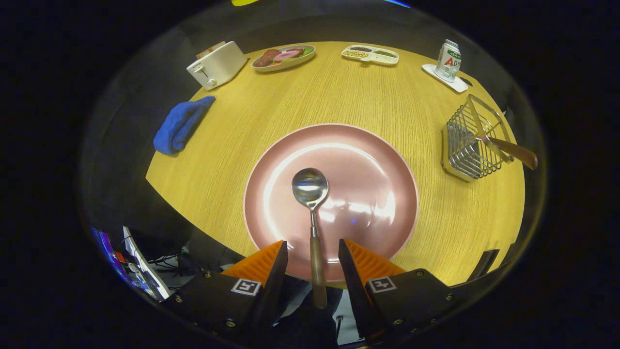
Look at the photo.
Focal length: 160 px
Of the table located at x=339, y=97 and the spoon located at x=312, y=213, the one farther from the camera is the table.
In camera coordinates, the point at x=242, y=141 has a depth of 22.7 centimetres.
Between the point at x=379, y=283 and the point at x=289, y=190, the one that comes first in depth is the point at x=379, y=283.
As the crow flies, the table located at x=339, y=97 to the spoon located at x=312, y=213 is 21.2 centimetres.
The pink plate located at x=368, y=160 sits 17.1 centimetres from the camera.
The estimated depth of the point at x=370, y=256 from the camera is 10.3 centimetres.
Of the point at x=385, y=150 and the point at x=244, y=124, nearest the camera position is the point at x=385, y=150.
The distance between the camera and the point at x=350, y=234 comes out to 15.2 centimetres.
